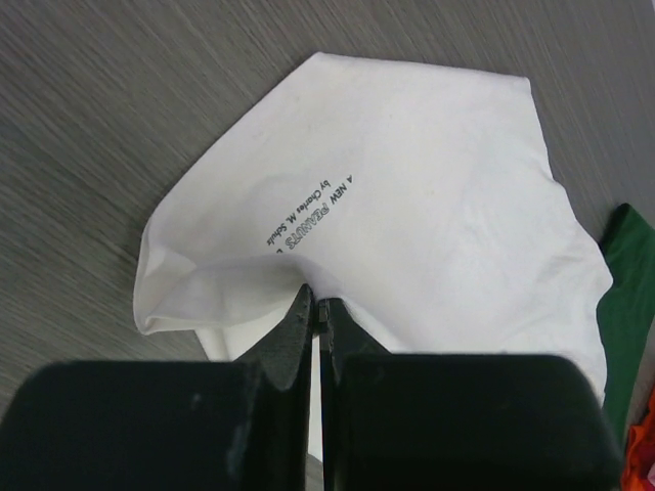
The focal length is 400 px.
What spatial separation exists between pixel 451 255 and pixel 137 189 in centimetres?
24.1

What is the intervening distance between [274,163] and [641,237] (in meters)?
0.50

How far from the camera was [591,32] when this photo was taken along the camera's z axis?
0.40 metres

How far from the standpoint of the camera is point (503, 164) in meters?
0.35

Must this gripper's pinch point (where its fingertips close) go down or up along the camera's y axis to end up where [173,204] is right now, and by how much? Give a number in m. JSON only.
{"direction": "up", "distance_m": 0.042}

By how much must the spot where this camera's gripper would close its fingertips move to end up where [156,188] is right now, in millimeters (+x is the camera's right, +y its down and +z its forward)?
(-88, -50, 63)

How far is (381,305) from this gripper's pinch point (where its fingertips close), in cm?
15.9

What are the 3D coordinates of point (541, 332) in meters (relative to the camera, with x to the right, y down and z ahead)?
(0.222, 0.089, 0.416)

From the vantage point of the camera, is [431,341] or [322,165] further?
[431,341]

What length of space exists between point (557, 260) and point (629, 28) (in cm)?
27.3

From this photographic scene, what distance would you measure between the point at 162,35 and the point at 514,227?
1.054 feet

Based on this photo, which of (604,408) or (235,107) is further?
(604,408)

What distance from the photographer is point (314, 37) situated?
25.0cm

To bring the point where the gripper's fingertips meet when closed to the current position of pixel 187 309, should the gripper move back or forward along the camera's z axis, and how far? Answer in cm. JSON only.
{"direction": "forward", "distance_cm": 6.0}

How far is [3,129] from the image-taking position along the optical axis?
0.18 meters

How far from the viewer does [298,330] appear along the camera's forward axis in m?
0.10

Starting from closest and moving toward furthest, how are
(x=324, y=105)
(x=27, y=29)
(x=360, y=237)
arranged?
1. (x=27, y=29)
2. (x=324, y=105)
3. (x=360, y=237)

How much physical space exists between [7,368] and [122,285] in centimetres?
6.1

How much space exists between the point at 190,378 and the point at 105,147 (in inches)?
7.98

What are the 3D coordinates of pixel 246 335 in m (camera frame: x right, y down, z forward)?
(-0.047, 0.050, 0.228)

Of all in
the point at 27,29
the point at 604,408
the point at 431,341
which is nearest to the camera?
the point at 27,29

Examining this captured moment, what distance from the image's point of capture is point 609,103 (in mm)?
435

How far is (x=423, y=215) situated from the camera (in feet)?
1.02

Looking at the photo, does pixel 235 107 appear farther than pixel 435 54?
No

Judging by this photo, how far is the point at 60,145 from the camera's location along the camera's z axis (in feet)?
0.62

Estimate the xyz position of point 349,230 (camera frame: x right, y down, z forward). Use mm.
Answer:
(14, -12, 278)

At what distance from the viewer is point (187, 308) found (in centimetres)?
20.9
